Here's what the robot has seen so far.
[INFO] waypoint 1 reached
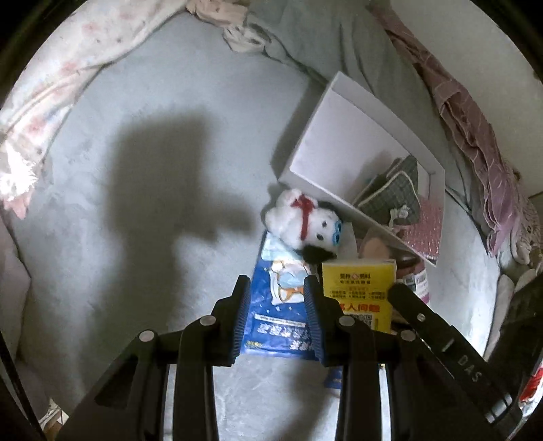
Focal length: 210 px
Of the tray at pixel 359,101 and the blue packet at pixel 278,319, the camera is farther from the tray.
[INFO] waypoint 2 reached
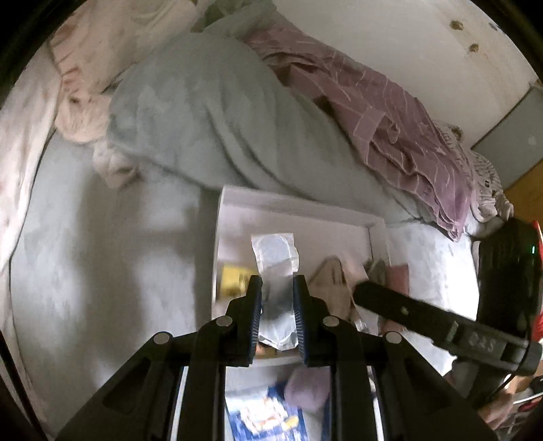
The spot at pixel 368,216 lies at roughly 12 in from the camera.
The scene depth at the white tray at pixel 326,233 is 12 in.
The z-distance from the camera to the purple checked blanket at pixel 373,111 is 10 in.
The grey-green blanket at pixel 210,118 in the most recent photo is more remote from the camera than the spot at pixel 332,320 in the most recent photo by 5 in.
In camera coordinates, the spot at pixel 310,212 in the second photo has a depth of 11 in.
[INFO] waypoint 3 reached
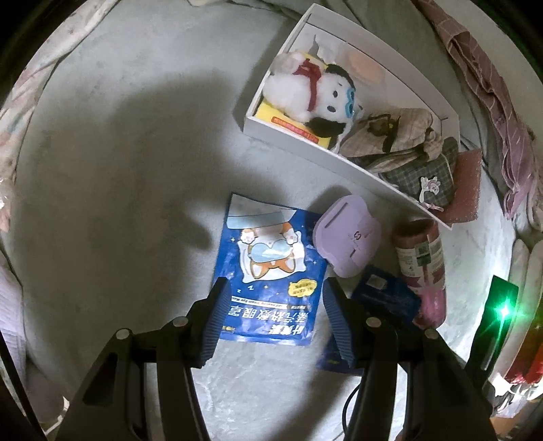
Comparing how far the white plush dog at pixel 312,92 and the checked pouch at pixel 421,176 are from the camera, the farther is the checked pouch.
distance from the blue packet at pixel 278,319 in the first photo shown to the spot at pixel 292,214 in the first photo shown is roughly 4 in
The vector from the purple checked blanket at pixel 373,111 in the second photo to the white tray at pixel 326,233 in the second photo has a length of 8 in.
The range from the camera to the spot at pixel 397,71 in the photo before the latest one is 26 in.
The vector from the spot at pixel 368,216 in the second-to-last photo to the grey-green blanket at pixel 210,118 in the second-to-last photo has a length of 10 in.
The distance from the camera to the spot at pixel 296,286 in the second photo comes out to 4 in.
